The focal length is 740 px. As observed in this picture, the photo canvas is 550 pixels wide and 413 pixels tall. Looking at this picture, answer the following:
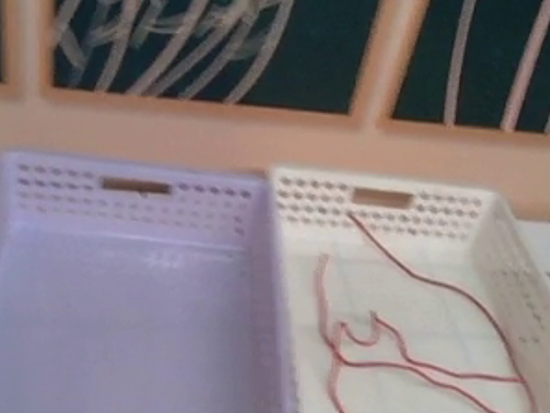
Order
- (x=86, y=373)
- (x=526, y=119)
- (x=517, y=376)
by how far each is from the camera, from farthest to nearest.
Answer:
(x=526, y=119) > (x=517, y=376) > (x=86, y=373)

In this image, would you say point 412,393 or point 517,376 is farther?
point 517,376

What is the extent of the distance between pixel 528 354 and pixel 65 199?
45.8cm

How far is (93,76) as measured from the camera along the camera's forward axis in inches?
28.01

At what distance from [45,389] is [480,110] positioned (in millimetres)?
531

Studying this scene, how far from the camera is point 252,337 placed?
0.64 metres

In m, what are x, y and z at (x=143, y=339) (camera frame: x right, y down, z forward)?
(-0.112, 0.114, 0.621)

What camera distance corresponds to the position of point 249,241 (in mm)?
727

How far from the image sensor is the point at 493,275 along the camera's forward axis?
2.487ft

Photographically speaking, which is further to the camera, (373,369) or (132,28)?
(132,28)

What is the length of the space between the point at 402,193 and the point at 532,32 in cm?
21.2

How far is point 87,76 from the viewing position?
710 mm

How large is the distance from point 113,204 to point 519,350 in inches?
16.12

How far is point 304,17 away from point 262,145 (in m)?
0.15

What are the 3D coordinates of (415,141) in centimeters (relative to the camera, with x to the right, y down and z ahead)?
(15.6, -7.1, 81.7)

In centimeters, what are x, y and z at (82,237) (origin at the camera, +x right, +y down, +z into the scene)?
(-18.6, 3.1, 70.8)

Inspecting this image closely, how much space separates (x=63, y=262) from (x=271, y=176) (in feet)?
0.70

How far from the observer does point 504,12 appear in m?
0.74

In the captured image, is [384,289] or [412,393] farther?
[384,289]

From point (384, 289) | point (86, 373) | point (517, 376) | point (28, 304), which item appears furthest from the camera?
point (384, 289)

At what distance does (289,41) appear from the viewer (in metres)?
0.72

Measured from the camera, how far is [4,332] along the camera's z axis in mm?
598

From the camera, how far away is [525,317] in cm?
69.1
